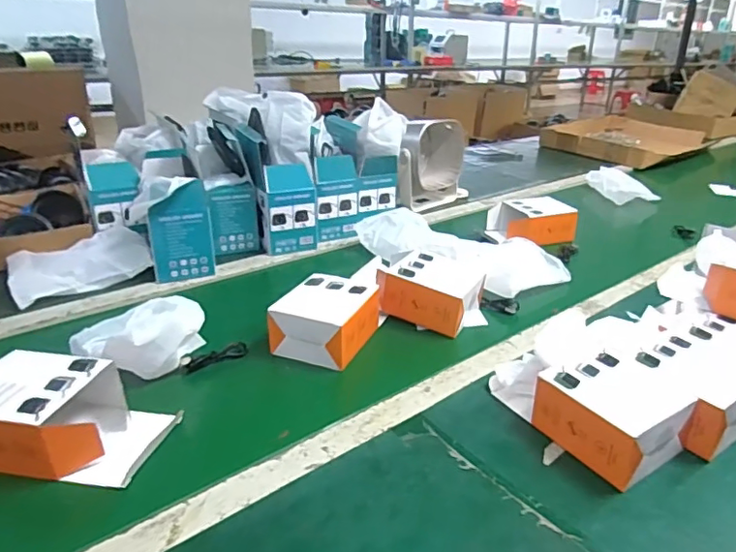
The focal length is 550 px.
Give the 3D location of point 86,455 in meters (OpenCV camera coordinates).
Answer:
(-0.249, 0.160, 0.513)

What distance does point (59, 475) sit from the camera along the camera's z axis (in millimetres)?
510

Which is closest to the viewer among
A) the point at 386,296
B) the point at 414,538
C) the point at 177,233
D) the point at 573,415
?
the point at 414,538

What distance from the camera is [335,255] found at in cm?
109.0

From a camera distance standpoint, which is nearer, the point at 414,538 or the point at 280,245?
the point at 414,538

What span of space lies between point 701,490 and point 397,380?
354mm

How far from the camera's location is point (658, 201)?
1.337m

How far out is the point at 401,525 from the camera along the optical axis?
449 mm

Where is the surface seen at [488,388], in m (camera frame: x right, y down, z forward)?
(0.137, 0.128, 0.610)

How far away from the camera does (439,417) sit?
0.568 metres

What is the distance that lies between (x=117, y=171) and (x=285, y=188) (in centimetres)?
27.1

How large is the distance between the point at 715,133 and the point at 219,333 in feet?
7.234

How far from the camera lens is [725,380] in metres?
0.512

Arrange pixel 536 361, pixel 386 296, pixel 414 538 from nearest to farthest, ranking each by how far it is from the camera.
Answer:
pixel 414 538
pixel 536 361
pixel 386 296

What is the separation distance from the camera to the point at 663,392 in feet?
1.635

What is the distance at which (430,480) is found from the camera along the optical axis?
490 millimetres

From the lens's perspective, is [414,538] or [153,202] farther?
[153,202]

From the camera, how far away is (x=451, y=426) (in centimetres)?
55.5

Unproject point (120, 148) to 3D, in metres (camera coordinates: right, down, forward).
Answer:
(-0.452, -0.235, 1.053)

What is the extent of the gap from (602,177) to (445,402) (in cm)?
100.2

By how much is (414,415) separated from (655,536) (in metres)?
0.243

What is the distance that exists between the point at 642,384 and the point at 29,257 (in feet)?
2.815

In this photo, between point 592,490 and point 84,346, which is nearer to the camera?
point 592,490
